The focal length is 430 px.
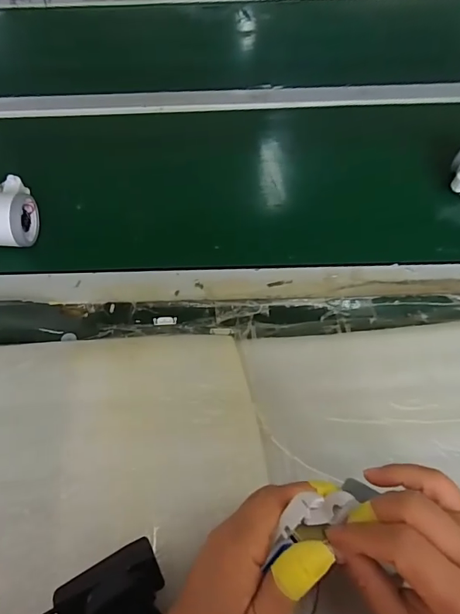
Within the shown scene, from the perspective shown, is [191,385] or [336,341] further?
[336,341]

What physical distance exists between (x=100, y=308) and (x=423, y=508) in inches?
12.61

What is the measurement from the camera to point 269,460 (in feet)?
1.199

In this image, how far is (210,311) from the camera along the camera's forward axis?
17.62 inches

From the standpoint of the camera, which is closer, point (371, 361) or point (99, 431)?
point (99, 431)

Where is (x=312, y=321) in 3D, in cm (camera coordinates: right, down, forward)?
(8.0, 1.7, 45.5)

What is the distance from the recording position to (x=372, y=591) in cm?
24.7

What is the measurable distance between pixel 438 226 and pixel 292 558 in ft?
1.628

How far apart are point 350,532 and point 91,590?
0.551ft

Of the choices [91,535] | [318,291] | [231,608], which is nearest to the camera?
[231,608]

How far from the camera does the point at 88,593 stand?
261mm

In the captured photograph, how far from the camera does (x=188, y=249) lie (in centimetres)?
49.7

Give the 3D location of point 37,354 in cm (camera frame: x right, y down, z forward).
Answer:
(-18.3, 4.6, 38.2)

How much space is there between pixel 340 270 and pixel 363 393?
141mm

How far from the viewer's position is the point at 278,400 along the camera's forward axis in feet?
1.306

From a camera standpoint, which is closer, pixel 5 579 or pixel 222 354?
pixel 5 579

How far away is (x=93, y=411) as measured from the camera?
0.356 meters

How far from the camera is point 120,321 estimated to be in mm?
428

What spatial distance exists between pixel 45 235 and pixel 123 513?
12.94 inches

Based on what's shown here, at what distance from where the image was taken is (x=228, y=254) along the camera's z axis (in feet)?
1.663

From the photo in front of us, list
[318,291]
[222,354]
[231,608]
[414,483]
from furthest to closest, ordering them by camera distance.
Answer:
[318,291] → [222,354] → [414,483] → [231,608]

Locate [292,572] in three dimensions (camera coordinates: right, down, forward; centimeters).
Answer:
(3.2, 14.4, 23.3)

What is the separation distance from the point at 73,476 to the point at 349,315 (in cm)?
30.7
